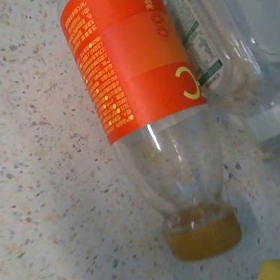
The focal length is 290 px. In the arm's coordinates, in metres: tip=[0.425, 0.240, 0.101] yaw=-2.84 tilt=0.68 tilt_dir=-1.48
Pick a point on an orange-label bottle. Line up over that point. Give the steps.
Orange-label bottle: pixel (132, 59)
Going straight down, the gripper lands at: (89, 252)
Gap right in the picture ≈ 0.014 m
Gap up in the picture ≈ 0.092 m
Picture right, in the arm's axes = (cos(yaw), sin(yaw)) = (cos(-2.84), sin(-2.84)) = (-0.955, -0.297)
Picture up, in the arm's axes = (-sin(yaw), cos(yaw)) = (0.297, -0.955)
Move = gap right * picture right + gap up * picture up = 0.014 * (-0.955, -0.297) + 0.092 * (0.297, -0.955) = (0.014, -0.092) m
Goal = tip + move = (0.425, 0.240) + (0.014, -0.092) = (0.439, 0.148) m
Distance to move = sqrt(0.014^2 + (-0.092)^2) = 0.093 m
Lined up to begin with (within 0.02 m)? 0.093 >= 0.02, so no
